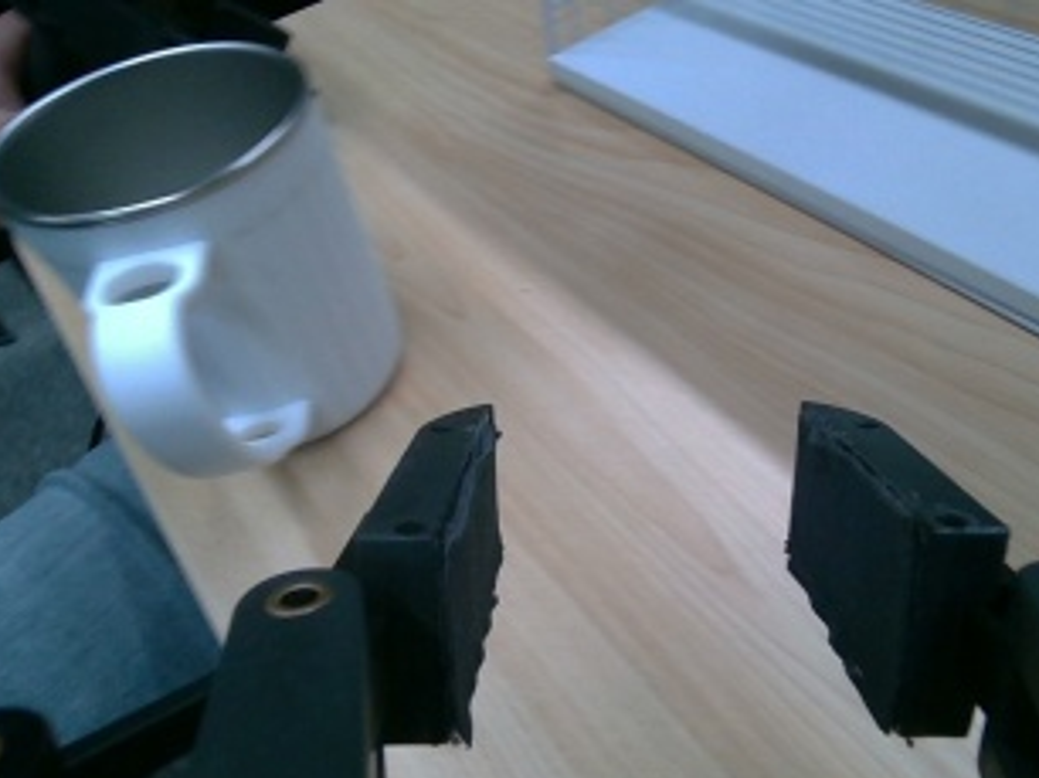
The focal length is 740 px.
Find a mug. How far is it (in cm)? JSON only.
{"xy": [151, 157], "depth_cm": 21.9}
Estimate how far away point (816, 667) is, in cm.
19.0
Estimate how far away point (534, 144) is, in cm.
35.3
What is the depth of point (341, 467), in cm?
24.5
